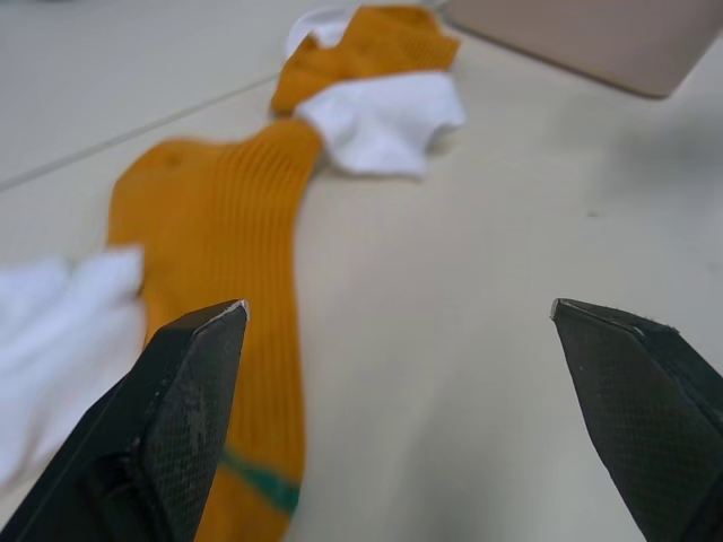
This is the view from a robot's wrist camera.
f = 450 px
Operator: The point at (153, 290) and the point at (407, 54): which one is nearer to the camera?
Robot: The point at (153, 290).
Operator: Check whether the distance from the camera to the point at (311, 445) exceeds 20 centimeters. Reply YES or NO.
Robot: NO.
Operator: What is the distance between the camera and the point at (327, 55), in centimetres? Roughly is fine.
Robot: 28 centimeters.
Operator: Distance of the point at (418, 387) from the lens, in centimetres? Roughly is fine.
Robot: 16 centimeters.
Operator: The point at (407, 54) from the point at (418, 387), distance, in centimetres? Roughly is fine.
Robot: 25 centimeters.
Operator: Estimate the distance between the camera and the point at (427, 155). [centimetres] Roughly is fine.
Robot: 26 centimeters.
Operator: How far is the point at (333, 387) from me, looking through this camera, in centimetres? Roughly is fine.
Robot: 15 centimeters.
